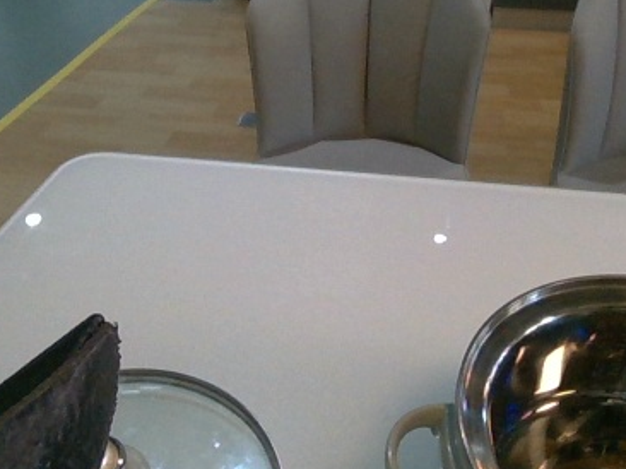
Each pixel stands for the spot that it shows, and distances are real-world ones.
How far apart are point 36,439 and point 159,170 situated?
0.795 meters

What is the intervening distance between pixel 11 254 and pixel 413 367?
1.409 feet

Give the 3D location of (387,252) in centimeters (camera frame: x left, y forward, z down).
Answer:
(-7.8, 71.2, 1.8)

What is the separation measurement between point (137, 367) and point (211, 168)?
330 mm

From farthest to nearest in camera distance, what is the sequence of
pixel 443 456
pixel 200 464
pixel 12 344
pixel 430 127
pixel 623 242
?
pixel 430 127 → pixel 623 242 → pixel 12 344 → pixel 200 464 → pixel 443 456

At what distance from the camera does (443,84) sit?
1.402 m

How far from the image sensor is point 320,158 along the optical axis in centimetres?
148.9

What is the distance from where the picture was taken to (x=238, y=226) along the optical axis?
752 millimetres

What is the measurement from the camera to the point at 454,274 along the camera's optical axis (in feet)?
2.236

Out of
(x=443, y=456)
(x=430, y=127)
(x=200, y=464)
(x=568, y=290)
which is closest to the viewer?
(x=443, y=456)

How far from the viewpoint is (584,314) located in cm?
42.2

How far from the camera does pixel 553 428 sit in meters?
0.439

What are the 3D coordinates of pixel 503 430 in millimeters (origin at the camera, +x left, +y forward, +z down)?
(-114, 410, 116)

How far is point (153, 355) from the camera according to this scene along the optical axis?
595mm

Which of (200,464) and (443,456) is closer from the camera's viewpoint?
(443,456)

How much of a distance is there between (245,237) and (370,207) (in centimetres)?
14.7

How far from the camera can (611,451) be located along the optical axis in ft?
1.450

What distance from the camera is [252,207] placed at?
0.780 metres

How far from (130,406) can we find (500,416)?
28.4 cm

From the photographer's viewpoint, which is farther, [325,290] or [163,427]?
[325,290]

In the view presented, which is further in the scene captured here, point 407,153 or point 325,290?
point 407,153

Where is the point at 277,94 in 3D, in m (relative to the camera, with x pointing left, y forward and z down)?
(0.074, 1.445, -0.297)

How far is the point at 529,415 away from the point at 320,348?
0.699 feet
